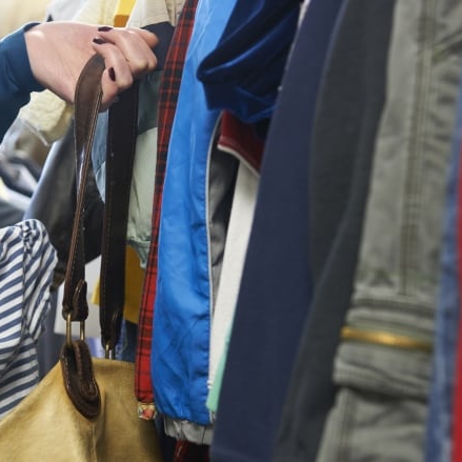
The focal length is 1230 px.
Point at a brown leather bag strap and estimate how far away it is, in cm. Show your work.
Position in the image: (111, 235)
Edges: (85, 415), (101, 58)
Apparent size = sqrt((101 - 85)^2 + (415 - 58)^2) = 357 px
Actual size: about 33.9 cm
Depth = focal length * actual size / apparent size = 1230 * 33.9 / 357 = 116.8 cm
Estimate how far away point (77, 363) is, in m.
1.113
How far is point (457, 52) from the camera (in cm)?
73.1
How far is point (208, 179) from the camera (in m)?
1.047
